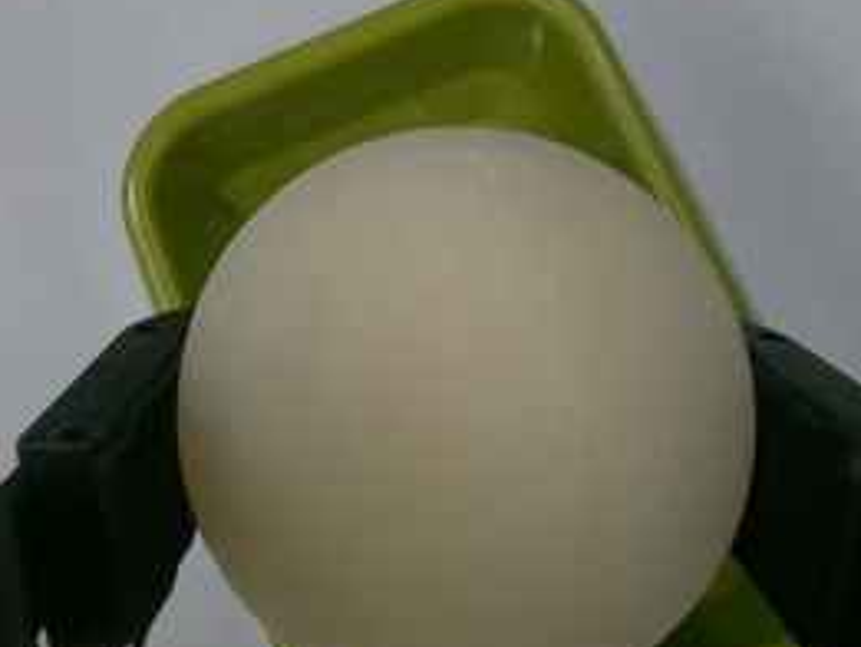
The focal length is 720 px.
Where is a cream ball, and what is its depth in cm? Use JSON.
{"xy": [466, 401], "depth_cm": 6.7}
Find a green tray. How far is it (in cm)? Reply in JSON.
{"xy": [486, 54], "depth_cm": 14.1}
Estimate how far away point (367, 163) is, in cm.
7.4
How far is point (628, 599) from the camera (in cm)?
6.8
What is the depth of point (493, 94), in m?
0.148
